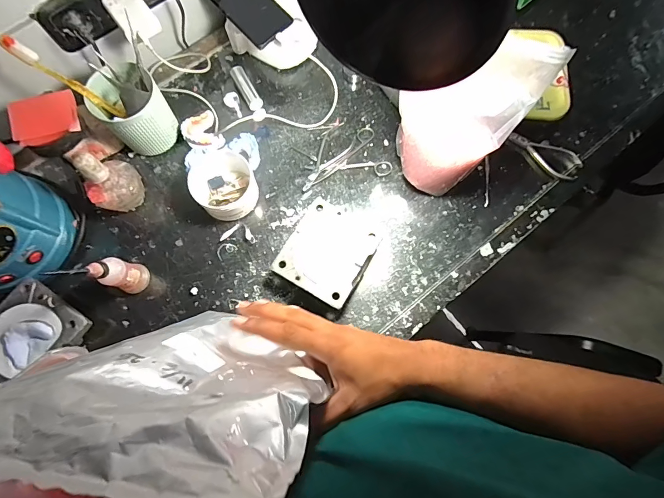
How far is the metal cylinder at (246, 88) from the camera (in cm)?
64.5
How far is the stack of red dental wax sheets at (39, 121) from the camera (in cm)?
48.2
